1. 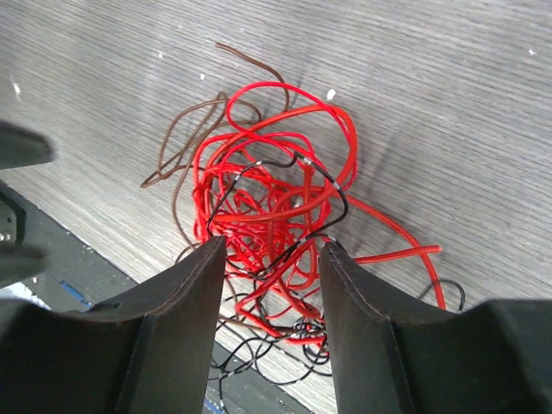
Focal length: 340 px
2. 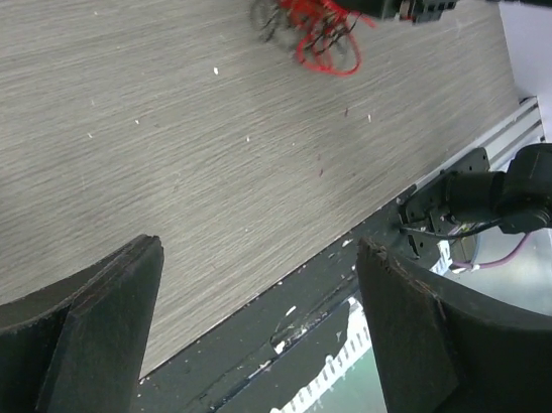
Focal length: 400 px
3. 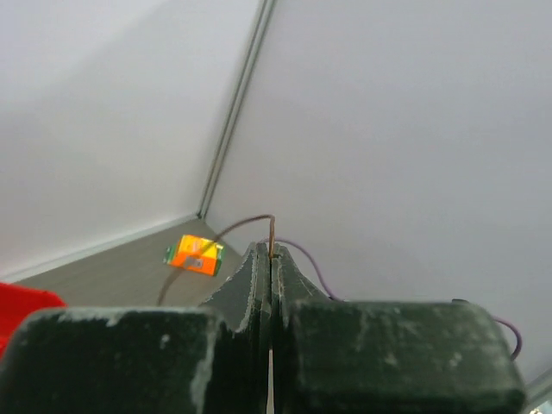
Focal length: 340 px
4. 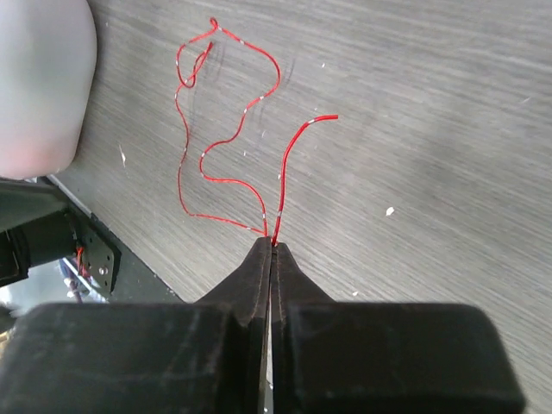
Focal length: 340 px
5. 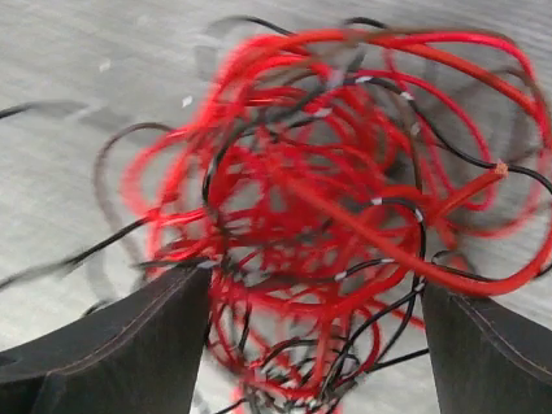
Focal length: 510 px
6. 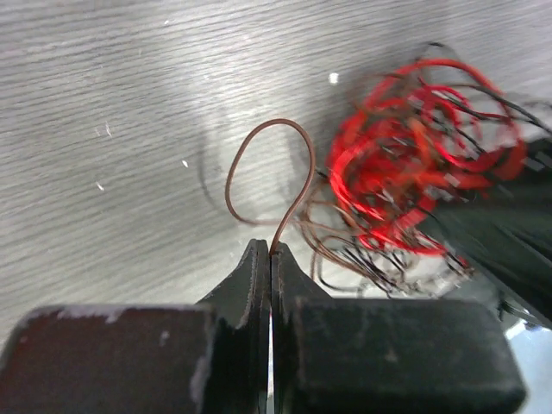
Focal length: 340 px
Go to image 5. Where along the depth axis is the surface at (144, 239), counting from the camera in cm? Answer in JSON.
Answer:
{"estimate_cm": 20.3}
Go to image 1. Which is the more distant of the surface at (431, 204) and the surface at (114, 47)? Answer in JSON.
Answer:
{"estimate": "surface at (114, 47)"}
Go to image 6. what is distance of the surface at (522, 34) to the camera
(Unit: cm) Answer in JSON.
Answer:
{"estimate_cm": 20.6}
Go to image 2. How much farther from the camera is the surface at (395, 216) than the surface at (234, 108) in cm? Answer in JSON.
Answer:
{"estimate_cm": 12.6}
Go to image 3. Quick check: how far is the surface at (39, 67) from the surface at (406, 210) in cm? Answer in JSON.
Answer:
{"estimate_cm": 80.0}
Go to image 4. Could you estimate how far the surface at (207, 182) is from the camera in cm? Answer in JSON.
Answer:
{"estimate_cm": 28.3}
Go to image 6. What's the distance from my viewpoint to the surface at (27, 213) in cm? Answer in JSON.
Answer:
{"estimate_cm": 12.5}
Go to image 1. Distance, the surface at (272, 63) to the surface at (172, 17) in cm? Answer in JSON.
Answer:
{"estimate_cm": 7.3}
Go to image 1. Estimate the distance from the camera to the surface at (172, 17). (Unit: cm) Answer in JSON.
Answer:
{"estimate_cm": 19.8}
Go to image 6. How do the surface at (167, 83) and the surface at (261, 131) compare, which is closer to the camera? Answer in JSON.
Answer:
{"estimate": "surface at (167, 83)"}
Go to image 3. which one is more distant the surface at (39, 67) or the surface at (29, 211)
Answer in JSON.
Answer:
{"estimate": "surface at (29, 211)"}
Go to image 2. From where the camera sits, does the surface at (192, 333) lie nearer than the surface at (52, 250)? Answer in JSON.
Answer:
{"estimate": false}
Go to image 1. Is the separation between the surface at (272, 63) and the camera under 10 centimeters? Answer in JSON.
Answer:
{"estimate": false}
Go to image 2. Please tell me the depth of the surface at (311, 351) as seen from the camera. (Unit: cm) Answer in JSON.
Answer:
{"estimate_cm": 38.1}
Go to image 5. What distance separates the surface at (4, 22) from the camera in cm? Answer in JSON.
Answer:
{"estimate_cm": 20.2}
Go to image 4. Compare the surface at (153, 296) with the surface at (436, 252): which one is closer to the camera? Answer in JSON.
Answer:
{"estimate": "surface at (436, 252)"}
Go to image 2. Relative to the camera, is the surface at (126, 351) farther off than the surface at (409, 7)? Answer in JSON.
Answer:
{"estimate": false}
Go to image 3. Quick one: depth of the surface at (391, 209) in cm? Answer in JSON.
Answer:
{"estimate_cm": 82.9}
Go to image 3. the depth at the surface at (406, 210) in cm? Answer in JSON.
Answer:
{"estimate_cm": 80.8}
